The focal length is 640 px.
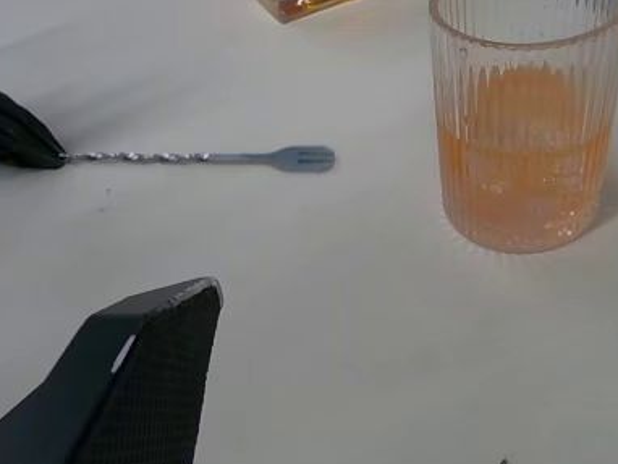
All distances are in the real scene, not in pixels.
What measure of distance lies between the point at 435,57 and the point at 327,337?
0.108m

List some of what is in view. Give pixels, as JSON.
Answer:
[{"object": "ribbed glass", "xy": [528, 104]}]

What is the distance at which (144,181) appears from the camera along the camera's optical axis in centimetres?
32.0

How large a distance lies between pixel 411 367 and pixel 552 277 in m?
0.068

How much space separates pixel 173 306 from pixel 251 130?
0.862 feet

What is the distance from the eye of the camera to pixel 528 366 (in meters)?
0.212

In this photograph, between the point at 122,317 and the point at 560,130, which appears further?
the point at 560,130

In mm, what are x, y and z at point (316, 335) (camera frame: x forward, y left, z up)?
(237, -3, -39)

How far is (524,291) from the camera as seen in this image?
0.235 m

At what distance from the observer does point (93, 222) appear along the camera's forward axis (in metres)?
0.305

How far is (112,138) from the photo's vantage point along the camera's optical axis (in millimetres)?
353

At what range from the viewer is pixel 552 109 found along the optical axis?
20.1cm

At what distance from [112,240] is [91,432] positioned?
242 mm

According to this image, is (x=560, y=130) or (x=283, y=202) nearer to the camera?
(x=560, y=130)

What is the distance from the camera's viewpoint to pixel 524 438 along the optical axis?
19.3 cm

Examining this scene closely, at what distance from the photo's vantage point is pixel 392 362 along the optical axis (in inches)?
8.77

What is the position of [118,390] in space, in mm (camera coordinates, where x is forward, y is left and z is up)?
(68, 20, -17)

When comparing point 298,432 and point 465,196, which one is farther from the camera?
point 465,196
